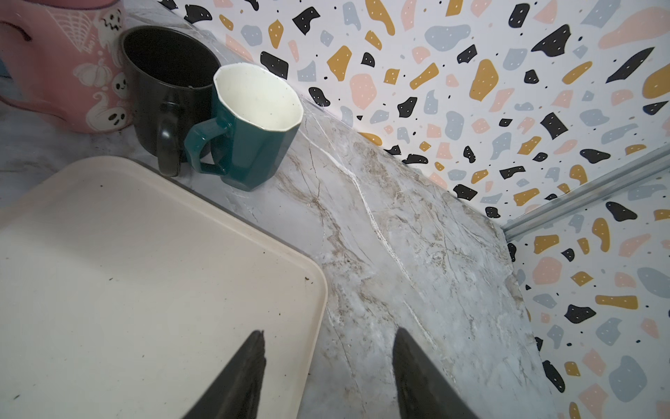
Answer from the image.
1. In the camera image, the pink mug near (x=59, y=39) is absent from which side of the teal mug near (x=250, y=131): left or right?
right
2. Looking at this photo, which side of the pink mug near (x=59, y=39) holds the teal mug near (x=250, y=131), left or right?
right
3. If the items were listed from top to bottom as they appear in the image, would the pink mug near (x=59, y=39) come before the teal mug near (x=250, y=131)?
yes
